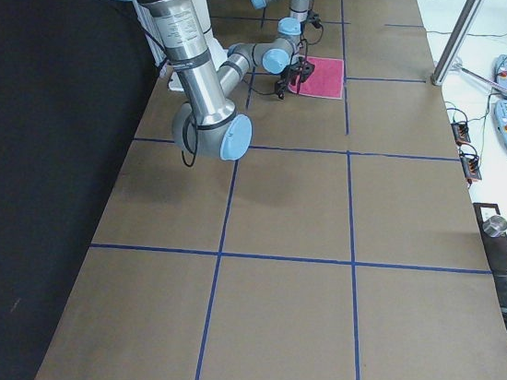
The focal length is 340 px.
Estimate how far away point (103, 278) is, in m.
0.98
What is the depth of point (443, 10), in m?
1.94
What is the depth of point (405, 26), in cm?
167.8
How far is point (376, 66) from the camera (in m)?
1.51
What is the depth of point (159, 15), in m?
0.66
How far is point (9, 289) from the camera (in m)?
0.85
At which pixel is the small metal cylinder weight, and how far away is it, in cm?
(497, 225), 108.9 cm
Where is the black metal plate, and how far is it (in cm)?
(499, 251), 106.3 cm
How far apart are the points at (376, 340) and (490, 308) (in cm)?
33.6
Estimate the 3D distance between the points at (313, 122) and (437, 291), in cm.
70.8
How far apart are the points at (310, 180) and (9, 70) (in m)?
0.86
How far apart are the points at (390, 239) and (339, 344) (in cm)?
34.1
